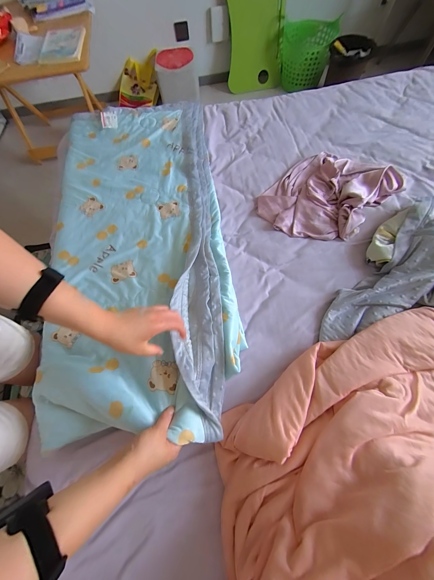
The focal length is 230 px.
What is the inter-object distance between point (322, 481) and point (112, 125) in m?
1.04

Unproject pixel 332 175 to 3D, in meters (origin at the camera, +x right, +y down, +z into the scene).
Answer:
(0.349, -0.347, 0.702)

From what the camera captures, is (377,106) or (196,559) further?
(377,106)

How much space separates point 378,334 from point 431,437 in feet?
0.61

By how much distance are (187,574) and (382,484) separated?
1.192 ft

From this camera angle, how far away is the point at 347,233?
0.63 metres

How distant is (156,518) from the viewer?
1.419ft

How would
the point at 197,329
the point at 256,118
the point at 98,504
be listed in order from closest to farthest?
the point at 98,504 → the point at 197,329 → the point at 256,118

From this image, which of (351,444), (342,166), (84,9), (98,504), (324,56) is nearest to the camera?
(98,504)

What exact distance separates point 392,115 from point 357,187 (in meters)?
0.45

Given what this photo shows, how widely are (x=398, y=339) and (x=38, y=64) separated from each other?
1.68m

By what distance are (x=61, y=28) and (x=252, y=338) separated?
1621mm

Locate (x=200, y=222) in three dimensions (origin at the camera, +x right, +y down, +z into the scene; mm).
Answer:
(-44, -176, 602)

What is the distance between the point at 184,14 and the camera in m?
1.48

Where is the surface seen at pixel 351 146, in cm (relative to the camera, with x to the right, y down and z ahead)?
(46.6, -49.7, 80.4)

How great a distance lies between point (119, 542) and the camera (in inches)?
16.51

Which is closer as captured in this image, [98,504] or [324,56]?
[98,504]

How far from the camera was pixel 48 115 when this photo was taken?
61.50 inches

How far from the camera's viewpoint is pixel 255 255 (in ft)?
2.10

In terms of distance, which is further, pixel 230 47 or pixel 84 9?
pixel 230 47

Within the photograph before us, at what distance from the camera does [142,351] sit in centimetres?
37.4

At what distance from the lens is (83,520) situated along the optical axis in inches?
10.42

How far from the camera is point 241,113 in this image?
0.87m
